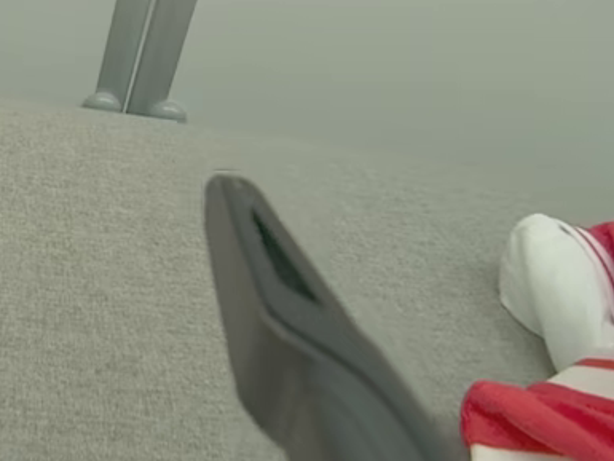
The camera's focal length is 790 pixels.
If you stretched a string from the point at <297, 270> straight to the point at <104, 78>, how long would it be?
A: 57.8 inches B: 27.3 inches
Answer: B
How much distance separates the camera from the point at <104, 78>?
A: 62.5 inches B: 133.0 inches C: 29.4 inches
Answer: C
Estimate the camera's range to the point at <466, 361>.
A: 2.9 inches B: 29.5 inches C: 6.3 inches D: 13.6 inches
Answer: D
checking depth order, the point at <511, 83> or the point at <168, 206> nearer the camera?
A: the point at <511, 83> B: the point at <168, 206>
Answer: B
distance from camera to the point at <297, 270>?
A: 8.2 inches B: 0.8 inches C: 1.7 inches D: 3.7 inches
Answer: D
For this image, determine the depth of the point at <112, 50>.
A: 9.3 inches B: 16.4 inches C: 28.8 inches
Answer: C
